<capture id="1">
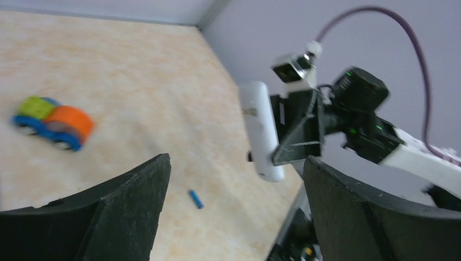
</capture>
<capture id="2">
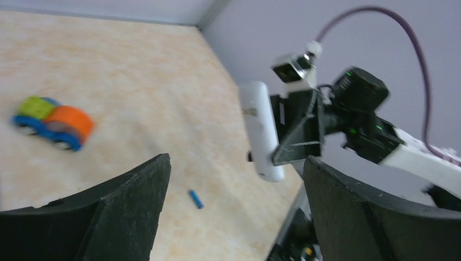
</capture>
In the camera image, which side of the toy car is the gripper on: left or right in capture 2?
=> right
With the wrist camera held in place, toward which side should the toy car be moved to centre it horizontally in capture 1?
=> right
